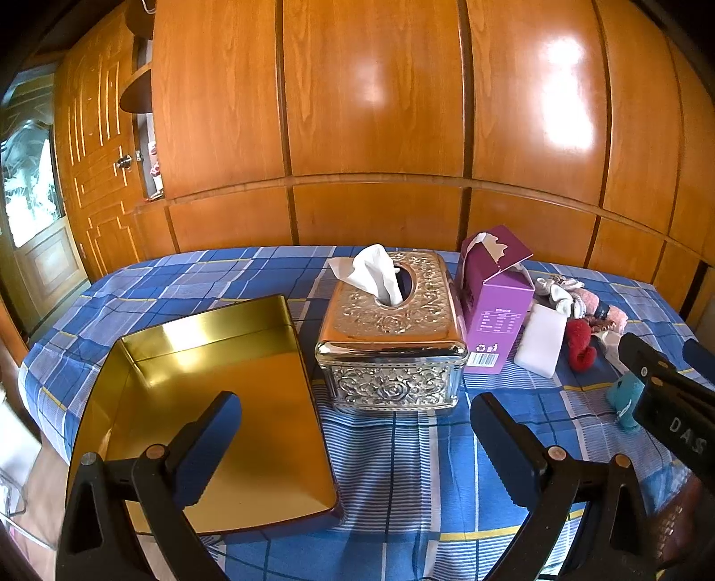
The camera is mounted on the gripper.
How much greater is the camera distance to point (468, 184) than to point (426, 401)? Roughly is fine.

28 centimetres

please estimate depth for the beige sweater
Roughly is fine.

no beige sweater visible

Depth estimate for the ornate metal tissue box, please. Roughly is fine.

20 centimetres

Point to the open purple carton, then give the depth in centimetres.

(496, 303), 24 centimetres

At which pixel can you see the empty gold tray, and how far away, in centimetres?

(171, 395), 28 centimetres

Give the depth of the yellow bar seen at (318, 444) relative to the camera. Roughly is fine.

not in the image

